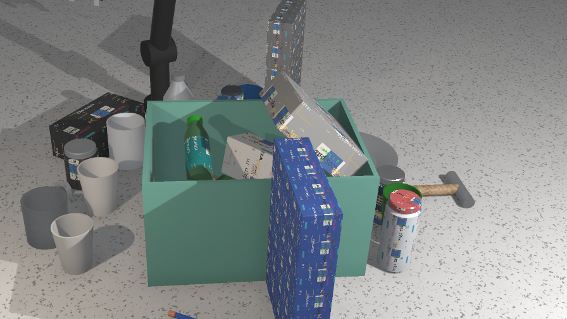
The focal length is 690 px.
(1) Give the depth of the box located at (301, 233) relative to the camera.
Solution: approx. 3.1 feet
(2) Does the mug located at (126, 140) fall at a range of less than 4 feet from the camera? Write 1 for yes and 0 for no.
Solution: 0
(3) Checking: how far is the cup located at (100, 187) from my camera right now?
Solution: approx. 4.5 feet
